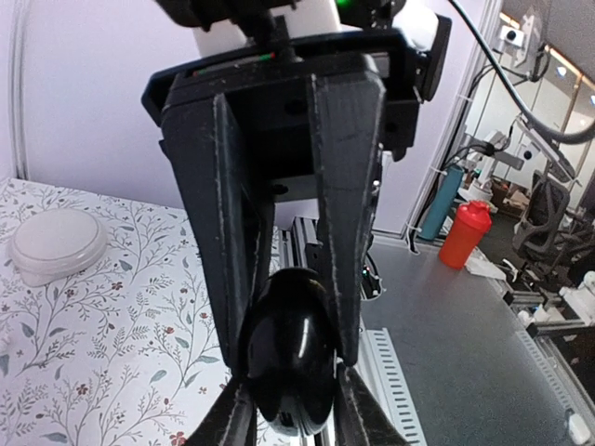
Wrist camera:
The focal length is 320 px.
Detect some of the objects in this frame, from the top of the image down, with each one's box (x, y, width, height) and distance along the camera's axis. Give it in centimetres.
- black office chair: [512, 172, 58, 92], 201.7 cm
- red shaker bottle: [439, 201, 53, 68], 64.8 cm
- white round container: [8, 209, 99, 78], 40.2 cm

